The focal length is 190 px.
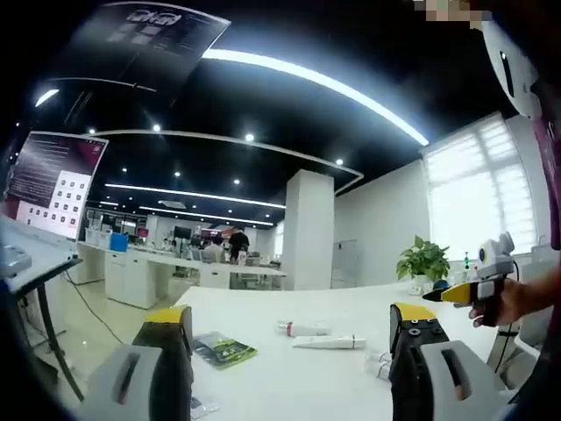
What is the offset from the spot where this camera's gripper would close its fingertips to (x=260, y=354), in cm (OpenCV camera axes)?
(-6.0, 24.4, 21.1)

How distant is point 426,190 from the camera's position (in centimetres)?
218.6

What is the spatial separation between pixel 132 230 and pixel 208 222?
2991mm

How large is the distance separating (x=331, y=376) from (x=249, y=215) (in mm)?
5762

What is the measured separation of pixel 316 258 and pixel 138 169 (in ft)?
15.214

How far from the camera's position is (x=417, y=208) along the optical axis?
91.46 inches

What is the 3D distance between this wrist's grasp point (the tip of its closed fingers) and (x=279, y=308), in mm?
711

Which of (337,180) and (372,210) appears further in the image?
(337,180)

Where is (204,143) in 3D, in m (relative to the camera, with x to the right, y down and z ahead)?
(-1.483, -1.399, 2.829)

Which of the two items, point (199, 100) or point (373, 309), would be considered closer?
point (373, 309)

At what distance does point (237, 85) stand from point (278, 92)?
494 mm

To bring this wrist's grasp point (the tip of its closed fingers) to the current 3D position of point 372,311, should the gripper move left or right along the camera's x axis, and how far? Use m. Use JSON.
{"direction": "right", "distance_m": 0.366}

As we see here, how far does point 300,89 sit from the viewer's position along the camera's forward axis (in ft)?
5.740

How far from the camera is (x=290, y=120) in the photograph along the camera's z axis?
2.298m

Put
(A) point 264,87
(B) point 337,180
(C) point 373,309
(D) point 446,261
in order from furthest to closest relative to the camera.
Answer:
(B) point 337,180 > (A) point 264,87 > (D) point 446,261 > (C) point 373,309

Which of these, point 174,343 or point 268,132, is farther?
point 268,132

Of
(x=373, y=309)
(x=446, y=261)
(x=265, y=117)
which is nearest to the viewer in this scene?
(x=373, y=309)

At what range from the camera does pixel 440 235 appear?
1.919m

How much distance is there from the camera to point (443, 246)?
1.838 m

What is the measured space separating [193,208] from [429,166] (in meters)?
6.535

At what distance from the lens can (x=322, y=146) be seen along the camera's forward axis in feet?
9.177

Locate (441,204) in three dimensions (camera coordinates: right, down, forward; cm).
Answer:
(214.7, -25.1, 195.1)

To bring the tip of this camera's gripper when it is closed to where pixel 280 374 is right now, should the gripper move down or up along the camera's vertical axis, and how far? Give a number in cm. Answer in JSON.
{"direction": "down", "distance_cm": 23.4}

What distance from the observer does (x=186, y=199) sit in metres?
5.298

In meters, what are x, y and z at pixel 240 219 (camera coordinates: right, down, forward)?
(-1.575, -0.096, 5.960)

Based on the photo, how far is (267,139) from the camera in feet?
8.869

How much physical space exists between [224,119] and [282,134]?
2.967ft
